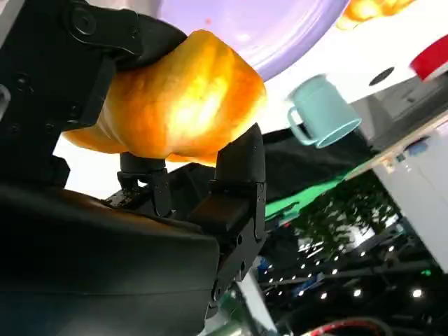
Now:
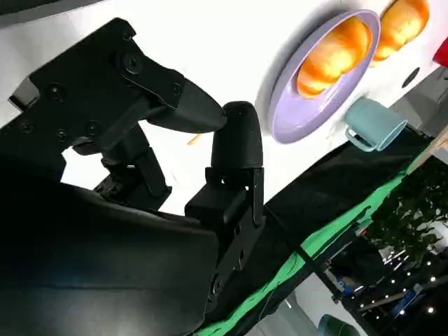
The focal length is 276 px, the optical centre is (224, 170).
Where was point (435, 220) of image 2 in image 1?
[353, 225]
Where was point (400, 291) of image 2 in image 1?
[305, 276]
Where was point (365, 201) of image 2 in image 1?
[295, 196]
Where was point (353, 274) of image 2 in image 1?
[271, 255]
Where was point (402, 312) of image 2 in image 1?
[300, 293]
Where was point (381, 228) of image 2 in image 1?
[308, 221]
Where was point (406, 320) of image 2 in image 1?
[301, 300]
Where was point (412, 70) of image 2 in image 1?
[385, 68]
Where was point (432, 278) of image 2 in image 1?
[334, 271]
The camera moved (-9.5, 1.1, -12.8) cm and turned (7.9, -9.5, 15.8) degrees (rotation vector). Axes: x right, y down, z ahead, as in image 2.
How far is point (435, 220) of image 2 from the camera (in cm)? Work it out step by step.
In image 1: (353, 225)
Lens distortion: small
Corrected for the turn = (353, 225) rotated by (-7.9, 9.5, -15.8) degrees = (436, 224)
Disparity in y = 224 - 220 = 4 px, too small to triangulate
Estimated depth ≈ 367.3 cm
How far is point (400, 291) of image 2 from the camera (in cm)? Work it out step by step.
In image 1: (305, 276)
Lens distortion: small
Corrected for the turn = (305, 276) rotated by (-7.9, 9.5, -15.8) degrees = (401, 295)
Disparity in y = 295 - 291 = 4 px, too small to triangulate
Estimated depth ≈ 530.7 cm
